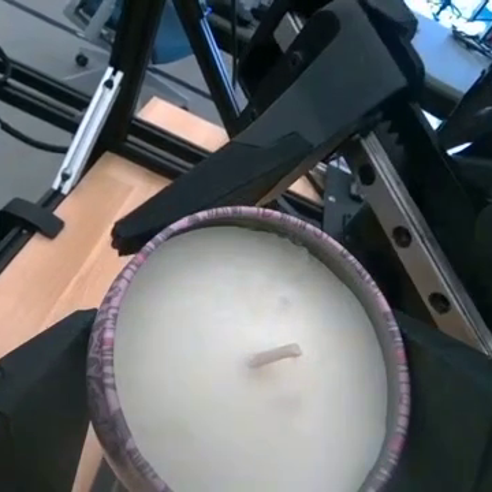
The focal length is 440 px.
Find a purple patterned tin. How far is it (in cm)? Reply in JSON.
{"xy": [249, 369], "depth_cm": 8.6}
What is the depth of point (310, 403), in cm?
8.6
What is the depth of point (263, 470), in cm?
8.1
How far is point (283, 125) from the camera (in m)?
0.108
